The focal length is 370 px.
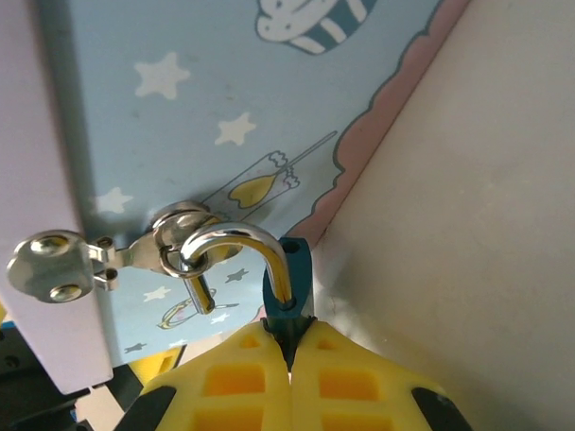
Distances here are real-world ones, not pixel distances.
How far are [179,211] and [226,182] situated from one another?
0.012 m

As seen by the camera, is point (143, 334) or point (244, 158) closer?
point (244, 158)

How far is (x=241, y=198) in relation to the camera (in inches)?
3.39

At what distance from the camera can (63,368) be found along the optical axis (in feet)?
0.382

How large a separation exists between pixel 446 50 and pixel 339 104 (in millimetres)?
22

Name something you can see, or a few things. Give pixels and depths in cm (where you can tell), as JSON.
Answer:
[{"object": "padlock", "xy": [288, 268]}, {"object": "latch", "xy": [177, 240], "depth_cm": 8.0}, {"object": "tin", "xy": [177, 100], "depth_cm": 6.0}]

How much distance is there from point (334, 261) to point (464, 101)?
0.058 meters

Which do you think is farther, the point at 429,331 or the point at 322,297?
the point at 322,297

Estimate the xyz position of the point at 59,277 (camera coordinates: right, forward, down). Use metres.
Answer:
(-0.045, 0.072, 0.012)

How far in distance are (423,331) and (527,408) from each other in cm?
2.3

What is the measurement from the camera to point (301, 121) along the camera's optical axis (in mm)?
74

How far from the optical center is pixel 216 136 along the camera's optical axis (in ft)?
0.226

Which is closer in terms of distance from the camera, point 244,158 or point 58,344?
point 244,158

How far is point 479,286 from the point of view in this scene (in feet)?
0.217

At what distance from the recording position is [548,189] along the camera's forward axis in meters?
0.054

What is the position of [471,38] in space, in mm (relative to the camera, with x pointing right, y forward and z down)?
(33, 65, -31)

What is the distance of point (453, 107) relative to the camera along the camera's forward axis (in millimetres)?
69

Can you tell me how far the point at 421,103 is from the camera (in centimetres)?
7.6
